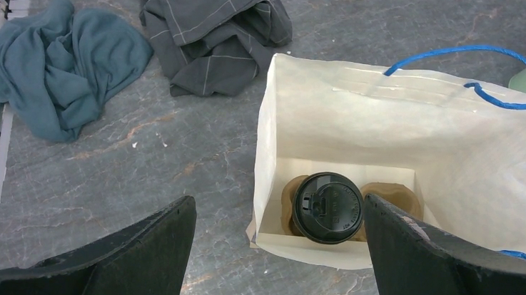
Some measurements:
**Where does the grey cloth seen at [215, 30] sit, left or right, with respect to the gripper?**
left

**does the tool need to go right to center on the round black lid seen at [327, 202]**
yep

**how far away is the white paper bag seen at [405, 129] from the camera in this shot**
37 cm

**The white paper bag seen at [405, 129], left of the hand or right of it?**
right

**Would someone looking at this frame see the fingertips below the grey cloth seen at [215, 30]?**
yep

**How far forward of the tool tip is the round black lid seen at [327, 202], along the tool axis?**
12 cm

